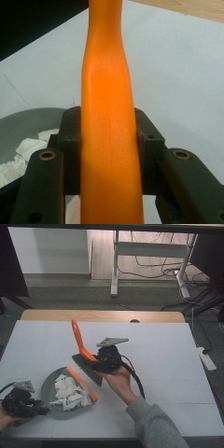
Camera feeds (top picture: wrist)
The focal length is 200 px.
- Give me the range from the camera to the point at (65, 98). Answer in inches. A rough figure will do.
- around 11 inches
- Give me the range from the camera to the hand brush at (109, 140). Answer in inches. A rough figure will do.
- around 3 inches
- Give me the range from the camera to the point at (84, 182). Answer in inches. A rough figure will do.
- around 3 inches
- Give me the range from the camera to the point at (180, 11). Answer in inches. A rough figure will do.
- around 15 inches
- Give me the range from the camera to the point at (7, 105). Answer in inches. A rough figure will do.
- around 11 inches
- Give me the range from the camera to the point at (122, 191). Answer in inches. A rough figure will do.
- around 3 inches
